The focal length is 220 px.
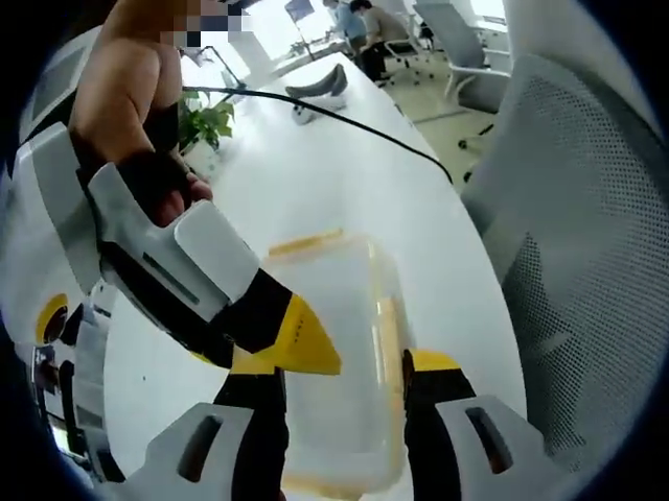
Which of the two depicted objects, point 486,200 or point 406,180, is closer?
point 486,200

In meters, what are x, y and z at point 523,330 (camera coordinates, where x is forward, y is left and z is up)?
(0.138, -0.164, -0.071)

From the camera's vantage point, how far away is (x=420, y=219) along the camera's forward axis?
8.61 inches

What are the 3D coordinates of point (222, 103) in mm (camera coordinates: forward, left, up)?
(497, 361, 452)

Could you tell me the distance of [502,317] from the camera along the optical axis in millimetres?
141

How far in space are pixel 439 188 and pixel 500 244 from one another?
9.4 centimetres

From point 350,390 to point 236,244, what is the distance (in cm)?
15.7

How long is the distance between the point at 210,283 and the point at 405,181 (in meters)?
0.246

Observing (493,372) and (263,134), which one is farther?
(263,134)

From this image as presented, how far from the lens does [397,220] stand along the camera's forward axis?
0.752ft

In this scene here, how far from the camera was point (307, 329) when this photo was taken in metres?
0.085

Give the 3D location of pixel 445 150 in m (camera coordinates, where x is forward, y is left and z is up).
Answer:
(1.194, -0.674, 0.640)

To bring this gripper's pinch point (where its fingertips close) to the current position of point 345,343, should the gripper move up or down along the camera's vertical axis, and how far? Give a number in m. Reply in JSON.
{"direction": "down", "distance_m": 0.031}

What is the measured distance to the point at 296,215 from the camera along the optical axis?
0.295 m

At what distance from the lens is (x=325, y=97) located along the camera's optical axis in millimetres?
441

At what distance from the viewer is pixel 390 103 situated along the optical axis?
0.375 metres

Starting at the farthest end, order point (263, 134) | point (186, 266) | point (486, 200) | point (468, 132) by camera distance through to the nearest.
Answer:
point (468, 132), point (263, 134), point (486, 200), point (186, 266)

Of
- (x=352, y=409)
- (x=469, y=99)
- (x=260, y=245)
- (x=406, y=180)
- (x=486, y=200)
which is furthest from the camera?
(x=469, y=99)

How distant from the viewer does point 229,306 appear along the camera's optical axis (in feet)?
0.221

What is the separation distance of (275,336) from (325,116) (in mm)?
501

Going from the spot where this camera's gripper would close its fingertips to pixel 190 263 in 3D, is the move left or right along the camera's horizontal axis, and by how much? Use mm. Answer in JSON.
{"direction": "left", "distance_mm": 43}

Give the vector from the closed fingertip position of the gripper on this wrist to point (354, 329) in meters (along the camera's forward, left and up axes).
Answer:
(0.064, -0.016, -0.019)

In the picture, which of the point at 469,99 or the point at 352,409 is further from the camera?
the point at 469,99

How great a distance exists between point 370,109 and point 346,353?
17.34 inches

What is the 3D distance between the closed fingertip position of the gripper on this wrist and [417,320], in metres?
0.083

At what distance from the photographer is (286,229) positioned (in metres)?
0.289

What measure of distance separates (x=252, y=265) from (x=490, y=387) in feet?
0.605
